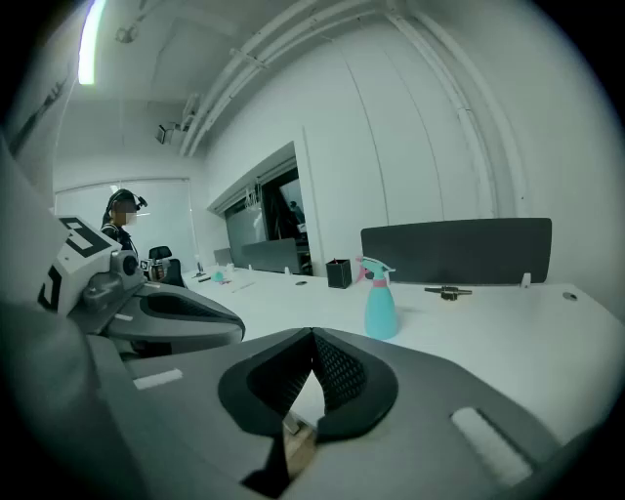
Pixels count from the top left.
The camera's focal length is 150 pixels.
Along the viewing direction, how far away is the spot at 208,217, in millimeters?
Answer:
2234mm
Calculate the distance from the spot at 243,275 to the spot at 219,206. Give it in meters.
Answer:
1.713m
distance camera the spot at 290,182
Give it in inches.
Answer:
62.6in
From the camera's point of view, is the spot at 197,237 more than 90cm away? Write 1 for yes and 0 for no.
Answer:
1
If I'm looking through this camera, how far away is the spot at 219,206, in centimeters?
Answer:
218.5cm
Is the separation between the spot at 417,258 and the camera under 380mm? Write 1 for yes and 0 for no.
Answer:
0
